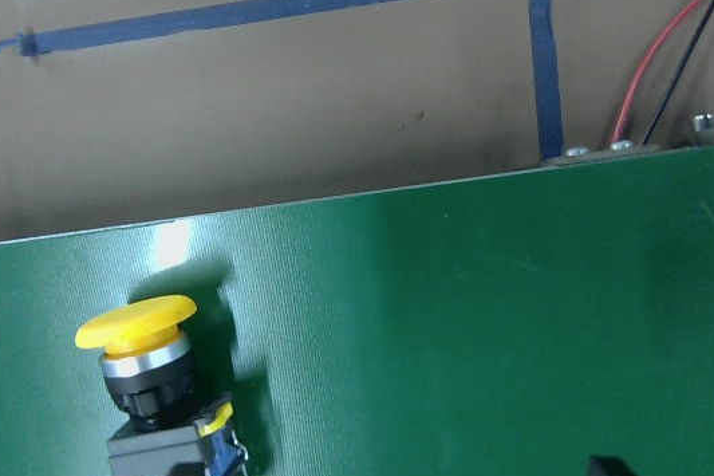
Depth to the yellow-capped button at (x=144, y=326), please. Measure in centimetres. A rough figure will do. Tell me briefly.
From where the picture was taken, the yellow-capped button at (x=144, y=326) is about 21 centimetres away.
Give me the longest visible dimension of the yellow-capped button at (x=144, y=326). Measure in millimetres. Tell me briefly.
The physical length of the yellow-capped button at (x=144, y=326) comes to roughly 39 millimetres.
